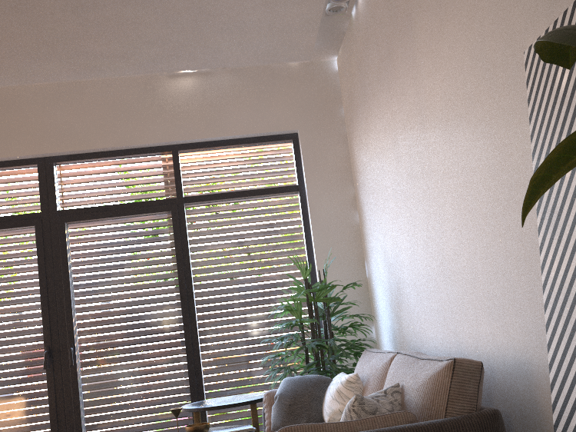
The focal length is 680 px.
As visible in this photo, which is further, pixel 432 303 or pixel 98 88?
pixel 98 88

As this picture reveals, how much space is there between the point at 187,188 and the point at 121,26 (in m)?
1.72

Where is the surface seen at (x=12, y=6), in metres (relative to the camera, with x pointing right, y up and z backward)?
(-1.79, 1.36, -4.56)

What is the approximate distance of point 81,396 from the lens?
5.89 metres

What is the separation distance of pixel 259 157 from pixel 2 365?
2.89m

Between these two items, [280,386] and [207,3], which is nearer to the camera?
[280,386]

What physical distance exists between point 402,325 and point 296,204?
1.82 m

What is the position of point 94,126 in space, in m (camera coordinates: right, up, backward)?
(-1.71, 0.79, -6.15)

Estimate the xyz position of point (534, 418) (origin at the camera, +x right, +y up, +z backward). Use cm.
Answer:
(102, -84, -276)

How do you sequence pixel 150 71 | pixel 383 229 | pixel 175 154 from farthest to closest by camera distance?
pixel 175 154 > pixel 150 71 > pixel 383 229

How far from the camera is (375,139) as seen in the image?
5155mm

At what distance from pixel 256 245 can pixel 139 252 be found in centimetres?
105

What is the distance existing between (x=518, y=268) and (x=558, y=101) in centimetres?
81

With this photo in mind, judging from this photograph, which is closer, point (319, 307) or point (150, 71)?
point (319, 307)

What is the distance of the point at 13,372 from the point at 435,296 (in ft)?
12.6

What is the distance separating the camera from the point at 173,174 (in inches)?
248

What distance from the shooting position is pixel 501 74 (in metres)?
2.74

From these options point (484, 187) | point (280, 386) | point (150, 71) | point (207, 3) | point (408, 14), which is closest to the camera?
point (484, 187)

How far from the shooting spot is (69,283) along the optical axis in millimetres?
5995

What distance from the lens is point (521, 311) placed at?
279cm

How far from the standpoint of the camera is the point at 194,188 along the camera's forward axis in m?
6.29

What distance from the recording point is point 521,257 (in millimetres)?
2725

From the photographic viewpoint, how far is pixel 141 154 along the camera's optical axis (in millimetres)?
6263
